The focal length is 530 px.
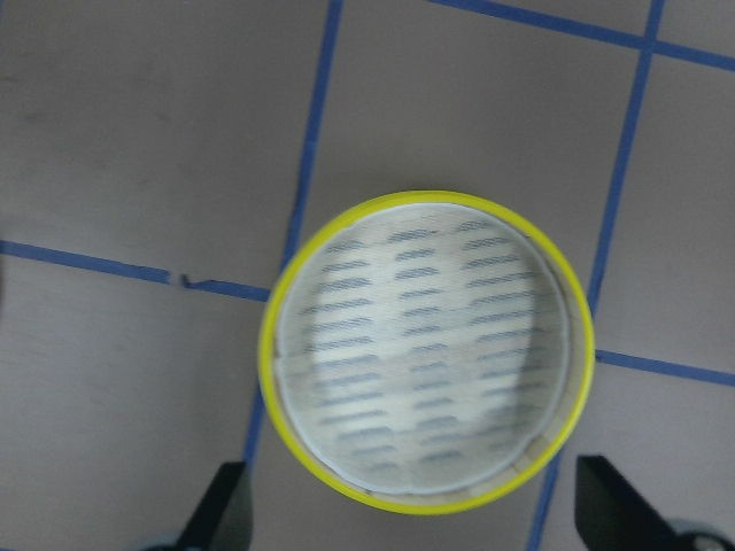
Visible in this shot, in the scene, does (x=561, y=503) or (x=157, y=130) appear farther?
(x=561, y=503)

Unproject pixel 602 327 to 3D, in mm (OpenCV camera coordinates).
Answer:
(181, 44, 421)

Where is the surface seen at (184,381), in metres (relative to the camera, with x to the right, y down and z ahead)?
(-0.146, 0.084, 0.407)

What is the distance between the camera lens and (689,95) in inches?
16.00

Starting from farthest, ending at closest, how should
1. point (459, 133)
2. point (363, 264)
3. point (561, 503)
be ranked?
point (561, 503), point (459, 133), point (363, 264)

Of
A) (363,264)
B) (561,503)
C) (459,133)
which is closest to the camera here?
(363,264)

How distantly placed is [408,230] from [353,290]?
0.058m

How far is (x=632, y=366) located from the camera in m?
0.424

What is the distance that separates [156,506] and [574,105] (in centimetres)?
44.9

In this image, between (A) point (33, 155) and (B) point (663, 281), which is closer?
(A) point (33, 155)

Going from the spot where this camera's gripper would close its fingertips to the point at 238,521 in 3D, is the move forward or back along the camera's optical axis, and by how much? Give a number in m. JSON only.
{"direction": "back", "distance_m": 0.028}

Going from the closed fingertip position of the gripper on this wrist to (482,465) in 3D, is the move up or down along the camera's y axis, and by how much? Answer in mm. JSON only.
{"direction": "down", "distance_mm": 84}

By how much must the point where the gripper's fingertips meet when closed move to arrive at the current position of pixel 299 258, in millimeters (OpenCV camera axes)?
(-62, -69, 201)

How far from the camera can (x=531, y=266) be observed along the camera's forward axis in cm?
38.4

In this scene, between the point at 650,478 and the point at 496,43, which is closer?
the point at 496,43

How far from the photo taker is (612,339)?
422 millimetres

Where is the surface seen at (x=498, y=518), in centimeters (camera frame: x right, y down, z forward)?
(10.1, 20.1, 43.1)

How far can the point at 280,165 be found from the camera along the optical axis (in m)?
0.396

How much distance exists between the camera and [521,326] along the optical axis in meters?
0.392

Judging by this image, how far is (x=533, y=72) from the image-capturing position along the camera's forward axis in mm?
399

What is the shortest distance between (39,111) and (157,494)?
11.86 inches

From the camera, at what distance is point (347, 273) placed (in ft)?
1.234

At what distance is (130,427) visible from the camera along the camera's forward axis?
16.08 inches

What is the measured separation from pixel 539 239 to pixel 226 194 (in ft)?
0.749

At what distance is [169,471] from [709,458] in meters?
0.437

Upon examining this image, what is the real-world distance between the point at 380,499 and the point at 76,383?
0.804ft

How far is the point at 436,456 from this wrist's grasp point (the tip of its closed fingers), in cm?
25.1
